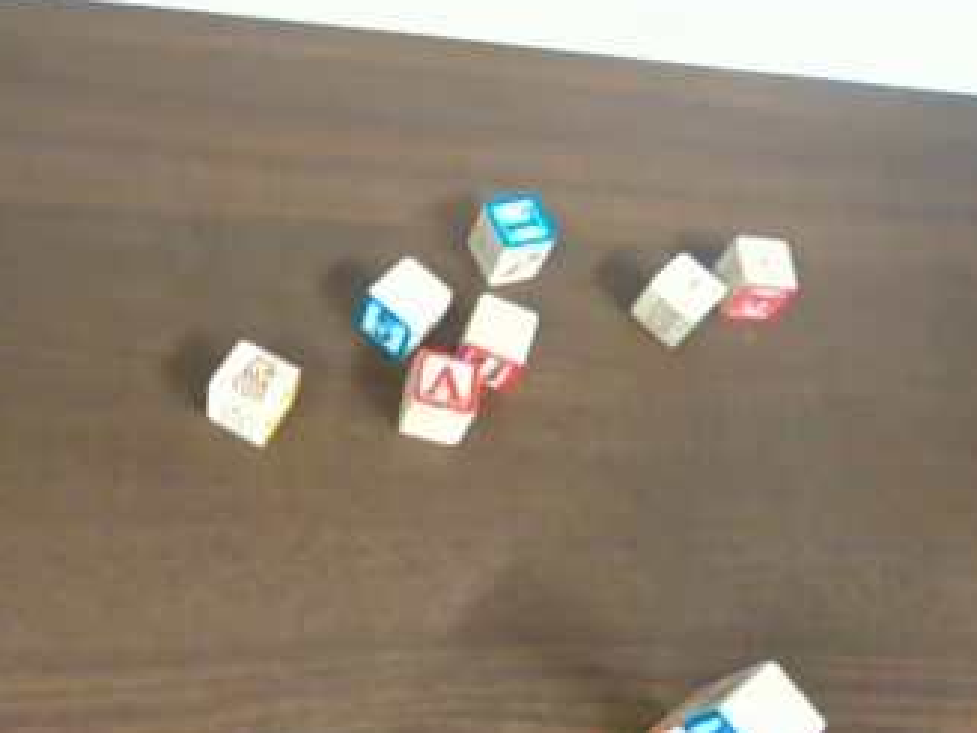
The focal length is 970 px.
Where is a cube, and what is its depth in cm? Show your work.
Pixel: (513, 233)
Edge pixels: (492, 198), (531, 275)
Span in the image = √((531 - 492)² + (275 - 198)²) = 86 px
Physical span ≈ 4.4 cm
Distance = focal length · physical span / span in the image = 970 · 4.4 / 86 = 49.6 cm
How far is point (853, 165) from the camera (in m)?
0.606
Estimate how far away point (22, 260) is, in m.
0.470
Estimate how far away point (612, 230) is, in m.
0.546
